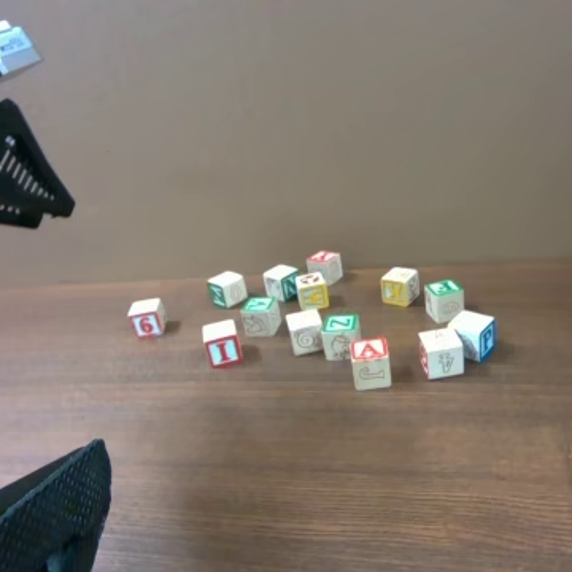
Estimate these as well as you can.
Operator: Numbering the items starting from the image's left edge, which gets number 1, the plain whitish cube near (444, 359) or the green-faced cube near (340, 331)?
Robot: The green-faced cube
Operator: Which direction, right or left, would the green-faced cube near (340, 331) need to go to end up on the other side of the plain whitish cube near (444, 359) as seen by the camera?
Robot: Right
Operator: Which side of the stray cube near (475, 326) do I nudge, right or left, so it ends up closer to the middle of the image?
Robot: Right
